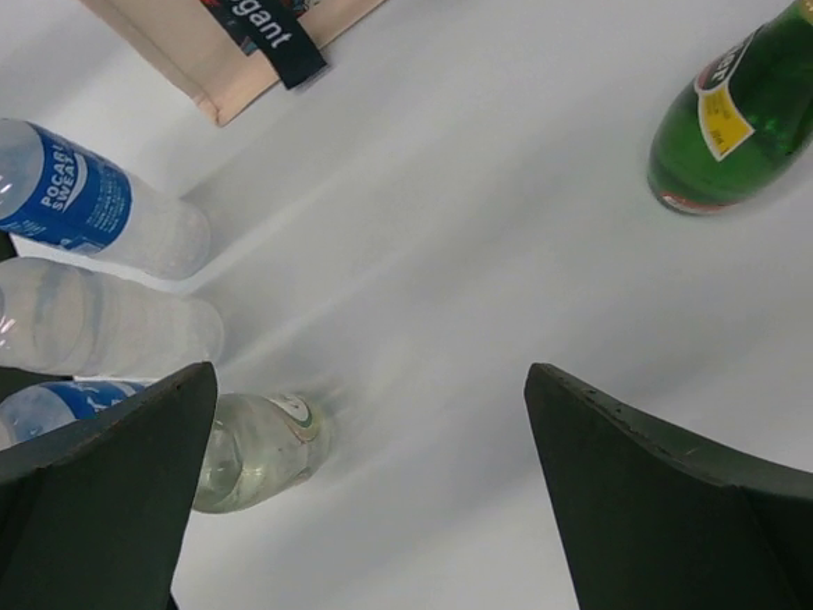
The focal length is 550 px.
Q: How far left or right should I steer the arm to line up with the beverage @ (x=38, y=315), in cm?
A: 16.6 cm left
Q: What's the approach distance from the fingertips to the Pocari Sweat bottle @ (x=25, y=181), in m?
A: 0.149 m
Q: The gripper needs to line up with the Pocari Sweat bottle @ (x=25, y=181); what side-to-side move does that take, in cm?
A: 18.1 cm left
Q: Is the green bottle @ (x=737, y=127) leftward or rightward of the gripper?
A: right
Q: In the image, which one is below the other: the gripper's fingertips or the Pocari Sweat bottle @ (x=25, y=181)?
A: the gripper's fingertips
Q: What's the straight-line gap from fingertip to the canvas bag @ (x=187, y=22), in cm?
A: 34.6 cm
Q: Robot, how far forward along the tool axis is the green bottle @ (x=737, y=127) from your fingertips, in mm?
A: 139 mm
